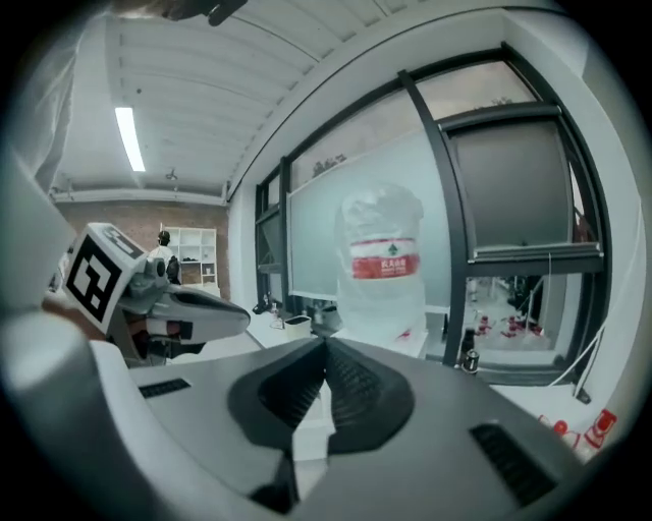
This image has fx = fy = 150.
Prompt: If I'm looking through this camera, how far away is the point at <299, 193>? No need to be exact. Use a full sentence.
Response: The camera depth at the point at <299, 193> is 1.7 m.

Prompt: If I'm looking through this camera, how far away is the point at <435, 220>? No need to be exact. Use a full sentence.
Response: The camera depth at the point at <435, 220> is 0.8 m.

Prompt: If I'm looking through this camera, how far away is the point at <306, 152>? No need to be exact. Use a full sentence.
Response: The camera depth at the point at <306, 152> is 1.6 m.

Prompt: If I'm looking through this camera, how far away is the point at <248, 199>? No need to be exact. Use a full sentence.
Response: The camera depth at the point at <248, 199> is 2.4 m.

